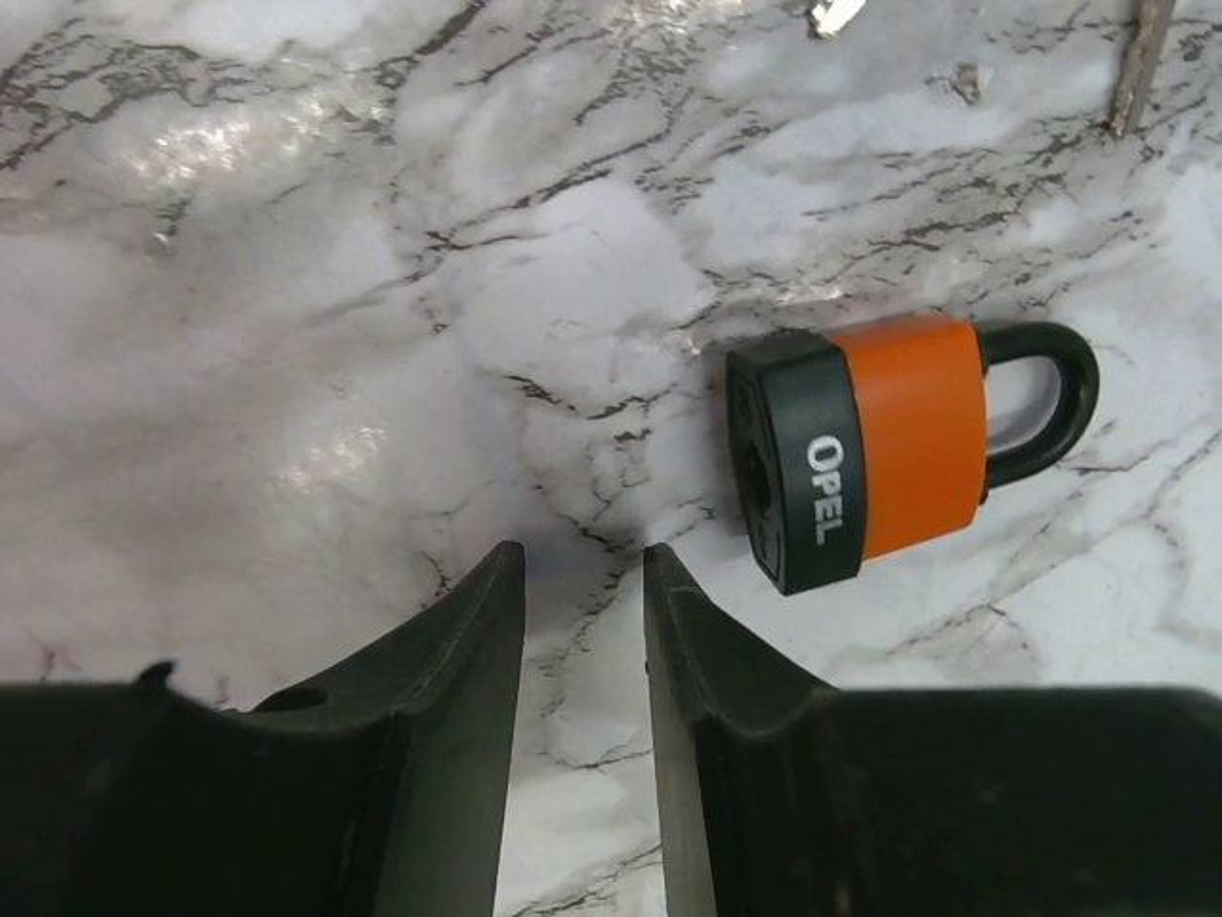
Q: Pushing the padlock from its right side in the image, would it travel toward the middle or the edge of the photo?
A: the middle
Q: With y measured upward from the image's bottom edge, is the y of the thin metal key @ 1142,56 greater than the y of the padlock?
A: yes
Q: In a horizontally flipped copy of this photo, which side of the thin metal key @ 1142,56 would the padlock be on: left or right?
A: right
